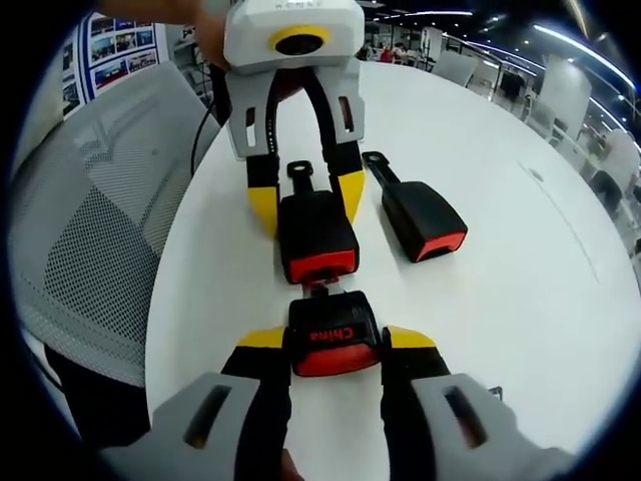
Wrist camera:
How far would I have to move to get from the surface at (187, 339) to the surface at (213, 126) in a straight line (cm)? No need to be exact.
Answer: 38 cm
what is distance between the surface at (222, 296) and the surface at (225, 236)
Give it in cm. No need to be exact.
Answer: 6 cm
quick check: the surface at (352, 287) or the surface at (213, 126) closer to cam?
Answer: the surface at (352, 287)
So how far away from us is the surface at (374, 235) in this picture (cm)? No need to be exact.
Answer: 18 cm
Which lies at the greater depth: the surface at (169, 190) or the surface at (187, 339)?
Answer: the surface at (169, 190)
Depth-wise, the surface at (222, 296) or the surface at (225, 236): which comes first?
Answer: the surface at (222, 296)
